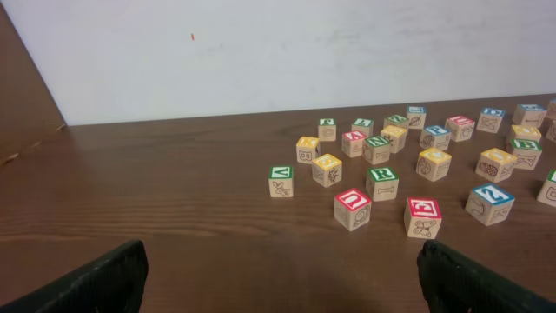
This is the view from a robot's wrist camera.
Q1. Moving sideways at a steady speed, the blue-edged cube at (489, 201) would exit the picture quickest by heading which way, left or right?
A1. right

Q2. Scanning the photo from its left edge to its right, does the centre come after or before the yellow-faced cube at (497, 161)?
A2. before

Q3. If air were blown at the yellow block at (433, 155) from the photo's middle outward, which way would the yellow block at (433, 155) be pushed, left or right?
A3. right

